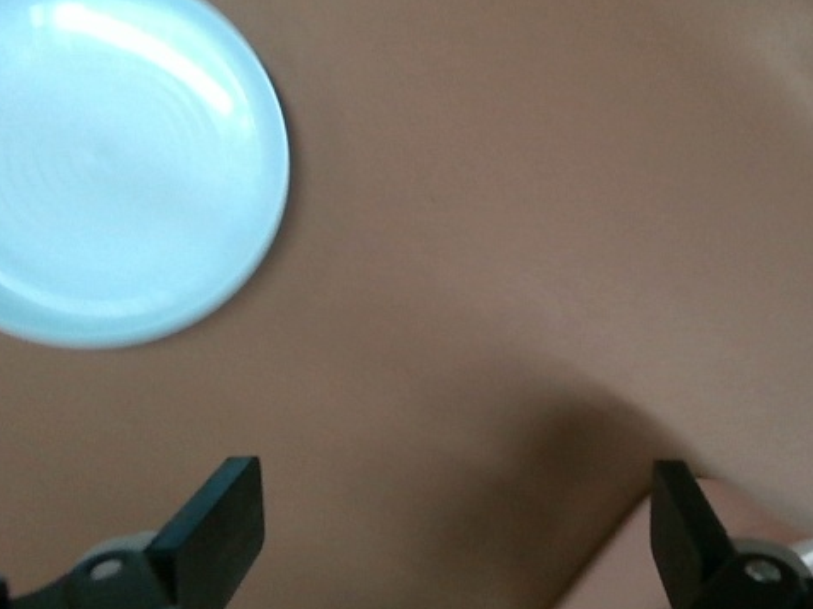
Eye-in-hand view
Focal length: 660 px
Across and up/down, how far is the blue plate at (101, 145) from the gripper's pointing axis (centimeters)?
It's 19.1 centimeters left and 9.8 centimeters up.
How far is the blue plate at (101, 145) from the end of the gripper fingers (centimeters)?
It measures 27.7 centimeters.
